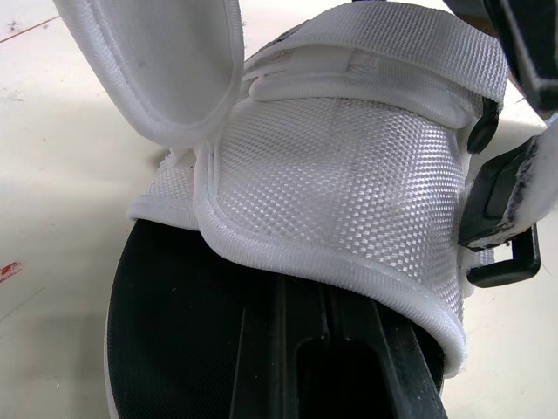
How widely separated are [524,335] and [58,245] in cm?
16.5

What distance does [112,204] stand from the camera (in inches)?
5.44

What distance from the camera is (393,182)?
71 millimetres

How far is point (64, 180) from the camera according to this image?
14.5cm

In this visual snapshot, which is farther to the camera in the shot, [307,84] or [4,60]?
[4,60]

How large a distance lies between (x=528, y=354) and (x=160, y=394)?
0.367 ft

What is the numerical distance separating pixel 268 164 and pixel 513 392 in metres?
0.10

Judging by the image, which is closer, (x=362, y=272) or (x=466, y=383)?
(x=362, y=272)

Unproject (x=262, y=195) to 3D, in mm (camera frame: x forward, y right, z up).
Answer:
(69, -4, 3)

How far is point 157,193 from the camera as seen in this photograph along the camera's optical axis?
3.57 inches

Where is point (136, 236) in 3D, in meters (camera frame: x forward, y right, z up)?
(0.102, -0.043, -0.008)

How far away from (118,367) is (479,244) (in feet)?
0.29

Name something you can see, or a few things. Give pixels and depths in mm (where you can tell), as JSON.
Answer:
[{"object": "black plastic buckle", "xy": [488, 201], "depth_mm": 73}, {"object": "white mesh-cloth sandal", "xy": [349, 175]}]

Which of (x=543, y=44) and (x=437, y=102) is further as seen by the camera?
(x=437, y=102)

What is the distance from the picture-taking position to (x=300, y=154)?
75mm

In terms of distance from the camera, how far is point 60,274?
114mm

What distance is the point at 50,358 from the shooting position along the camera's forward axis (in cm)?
9.5

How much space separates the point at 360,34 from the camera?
0.279 ft
